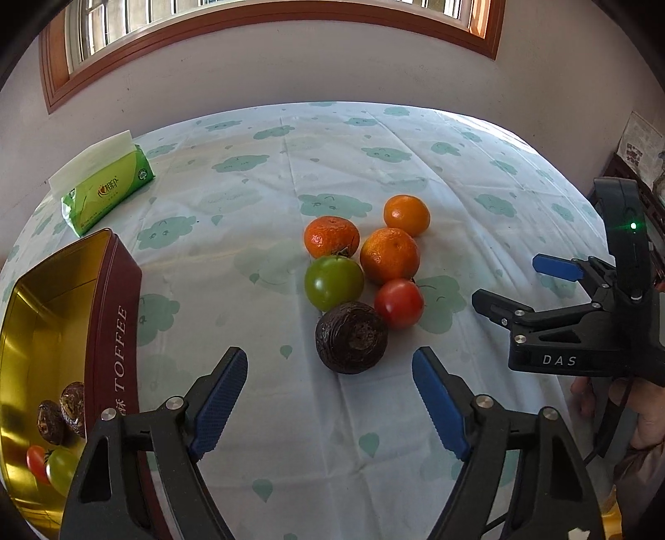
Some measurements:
Judging by eye, the point at (325, 131) is 343 millimetres from the camera.
Relative to the camera, the point at (486, 356) sits at a depth of 150 millimetres.
From where the picture was taken, the dark brown fruit at pixel (351, 337) is about 129 millimetres away.
The point at (404, 325) is at a depth of 148 millimetres.
